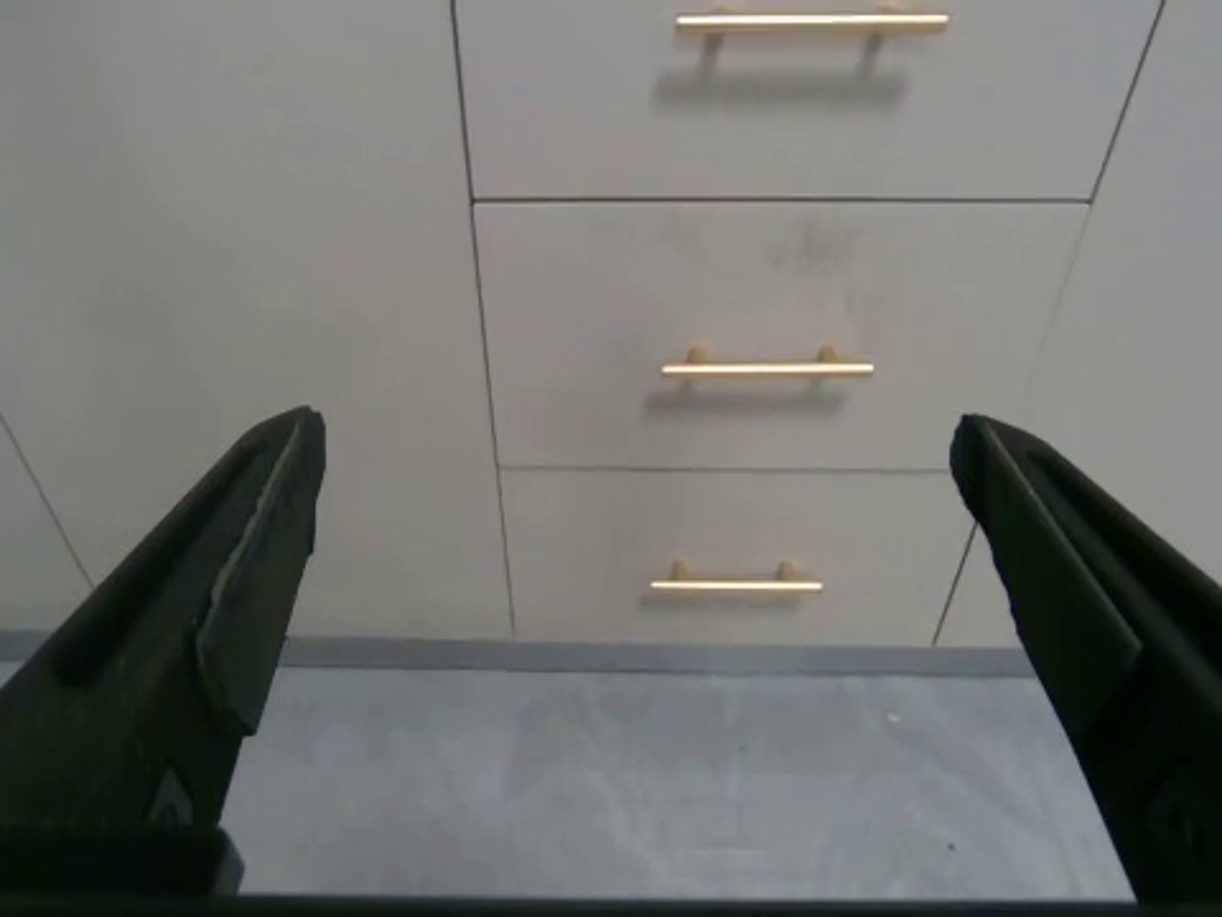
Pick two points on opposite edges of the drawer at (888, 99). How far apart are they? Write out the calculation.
Physical size ≈ 40.5 cm
Edges: (467, 99), (1123, 99)
Size in pixels = 1123 − 467 = 656 px
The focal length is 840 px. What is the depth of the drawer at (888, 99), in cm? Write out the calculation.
Distance from the camera = focal length × physical size ÷ size in pixels = 840 × 40.5 ÷ 656 = 51.9 cm
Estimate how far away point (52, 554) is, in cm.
80.1
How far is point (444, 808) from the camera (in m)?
0.758
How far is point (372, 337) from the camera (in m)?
0.633
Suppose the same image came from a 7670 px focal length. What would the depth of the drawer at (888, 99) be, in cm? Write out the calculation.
Distance from the camera = focal length × physical size ÷ size in pixels = 7670 × 40.5 ÷ 656 = 473.5 cm
